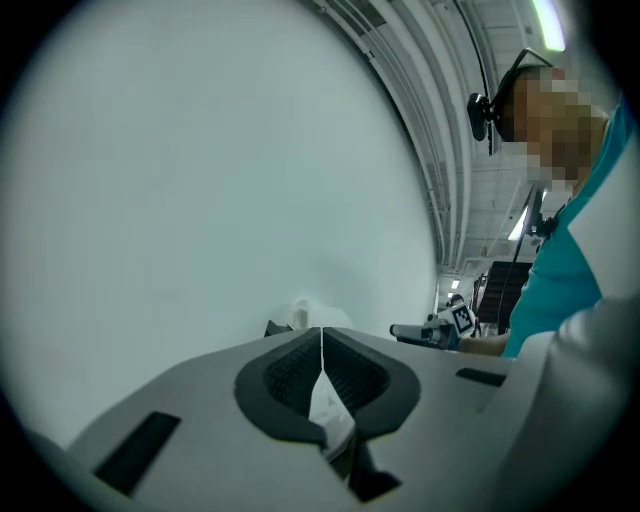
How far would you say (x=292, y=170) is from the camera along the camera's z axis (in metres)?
0.278

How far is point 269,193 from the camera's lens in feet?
0.811

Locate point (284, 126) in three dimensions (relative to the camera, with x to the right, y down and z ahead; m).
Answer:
(-0.078, -0.268, 0.254)

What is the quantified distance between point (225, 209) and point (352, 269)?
355mm

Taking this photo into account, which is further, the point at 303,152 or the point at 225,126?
the point at 303,152

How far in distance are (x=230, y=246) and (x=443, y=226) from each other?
2671 millimetres

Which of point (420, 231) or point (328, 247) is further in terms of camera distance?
point (420, 231)

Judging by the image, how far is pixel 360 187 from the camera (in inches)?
18.35

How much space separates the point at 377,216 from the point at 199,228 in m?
0.560

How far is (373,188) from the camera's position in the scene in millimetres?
535

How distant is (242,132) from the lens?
0.651 ft

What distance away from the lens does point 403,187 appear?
0.866 metres

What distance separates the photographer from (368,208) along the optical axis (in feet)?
1.661

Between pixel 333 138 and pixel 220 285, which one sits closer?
pixel 220 285

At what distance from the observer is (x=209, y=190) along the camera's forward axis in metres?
0.178

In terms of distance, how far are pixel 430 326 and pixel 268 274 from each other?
36.1 cm

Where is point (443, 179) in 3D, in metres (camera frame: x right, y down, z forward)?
(1.288, -0.801, 1.246)

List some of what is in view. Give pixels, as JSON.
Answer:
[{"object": "roll", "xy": [301, 314]}]
